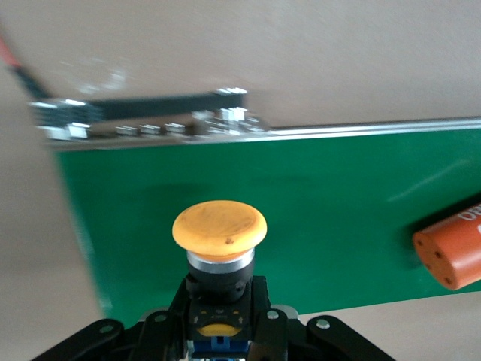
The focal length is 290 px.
Question: Looking at this photo's reflection in a mirror, which side of the picture is the orange cylinder located at (x=448, y=246) on, left or right?
A: right B: left
Answer: B

Question: If objects are stored in an array ordered by image column, with index 0 at the left, which gets the last index: the orange cylinder located at (x=448, y=246) or the yellow-capped button located at (x=218, y=229)?
A: the orange cylinder B: the yellow-capped button
Answer: A

